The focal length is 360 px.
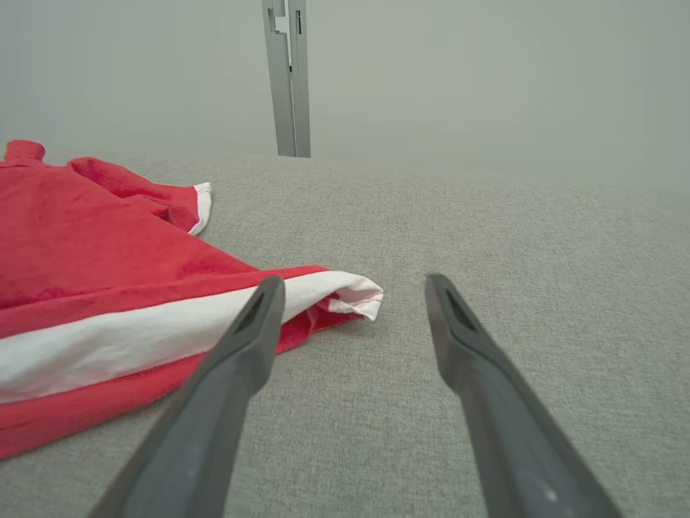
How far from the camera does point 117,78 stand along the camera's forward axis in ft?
2.34

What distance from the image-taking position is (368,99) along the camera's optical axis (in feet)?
2.18

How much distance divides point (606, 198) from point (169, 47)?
2.494ft

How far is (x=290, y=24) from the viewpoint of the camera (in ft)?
2.01

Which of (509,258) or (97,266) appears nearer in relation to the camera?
(97,266)

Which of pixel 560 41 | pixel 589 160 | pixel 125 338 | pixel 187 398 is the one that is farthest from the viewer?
pixel 589 160

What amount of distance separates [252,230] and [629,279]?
28.4 centimetres

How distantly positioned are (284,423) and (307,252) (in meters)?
0.13

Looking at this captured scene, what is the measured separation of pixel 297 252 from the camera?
10.31 inches

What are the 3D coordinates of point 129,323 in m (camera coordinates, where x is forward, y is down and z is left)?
(0.160, 0.030, 0.099)

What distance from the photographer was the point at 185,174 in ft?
1.21

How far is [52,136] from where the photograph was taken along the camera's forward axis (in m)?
0.81

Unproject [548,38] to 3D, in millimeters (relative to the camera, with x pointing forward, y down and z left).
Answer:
(562, -357, -329)

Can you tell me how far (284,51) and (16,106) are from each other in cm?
67.0

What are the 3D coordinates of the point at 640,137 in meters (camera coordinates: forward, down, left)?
(0.623, -0.217, -0.531)

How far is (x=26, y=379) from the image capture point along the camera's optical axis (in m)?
0.15

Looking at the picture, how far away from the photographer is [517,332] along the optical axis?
0.21 meters

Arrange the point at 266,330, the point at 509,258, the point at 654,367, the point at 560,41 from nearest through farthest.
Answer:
the point at 266,330 < the point at 654,367 < the point at 509,258 < the point at 560,41

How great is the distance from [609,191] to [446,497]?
39.7 cm

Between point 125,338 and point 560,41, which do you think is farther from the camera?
point 560,41

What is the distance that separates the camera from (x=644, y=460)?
157 mm

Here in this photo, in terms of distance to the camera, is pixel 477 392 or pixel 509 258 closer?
pixel 477 392

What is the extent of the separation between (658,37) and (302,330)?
0.73 metres
